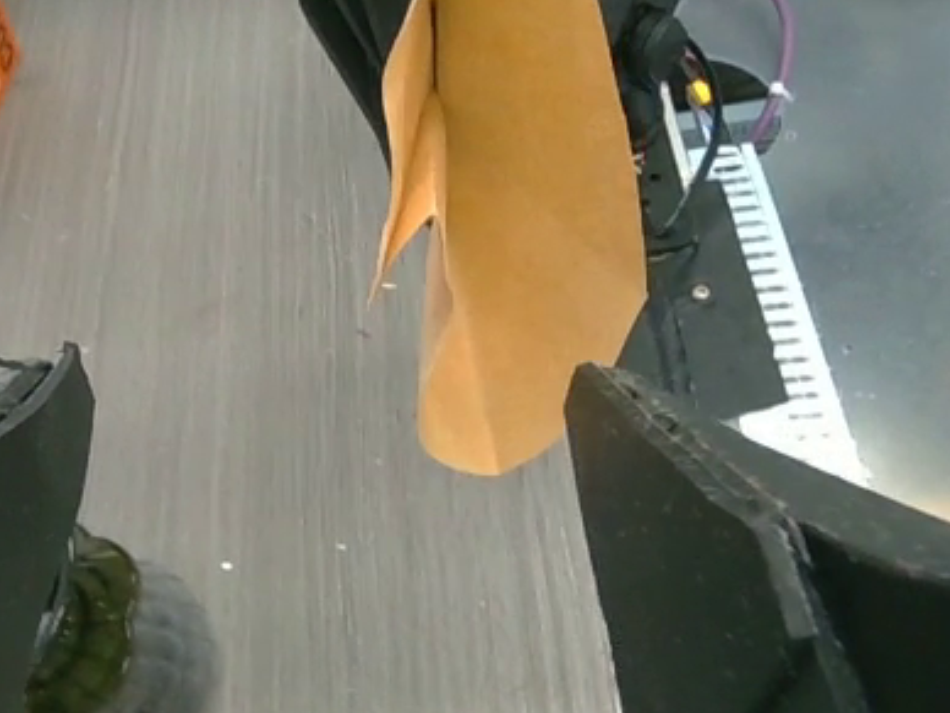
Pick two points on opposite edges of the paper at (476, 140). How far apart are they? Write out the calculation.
Physical span ≈ 4.1 cm
Opposite edges: (393, 148), (624, 128)
Span in pixels = √((624 - 393)² + (148 - 128)²) = 232 px
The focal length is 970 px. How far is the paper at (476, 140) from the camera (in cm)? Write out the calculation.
Distance = focal length × physical span / span in pixels = 970 × 4.1 / 232 = 17.1 cm
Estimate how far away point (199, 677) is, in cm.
47.5
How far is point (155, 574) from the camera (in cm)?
50.8
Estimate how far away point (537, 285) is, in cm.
18.9
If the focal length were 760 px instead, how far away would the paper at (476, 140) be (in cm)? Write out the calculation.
Distance = focal length × physical span / span in pixels = 760 × 4.1 / 232 = 13.4 cm
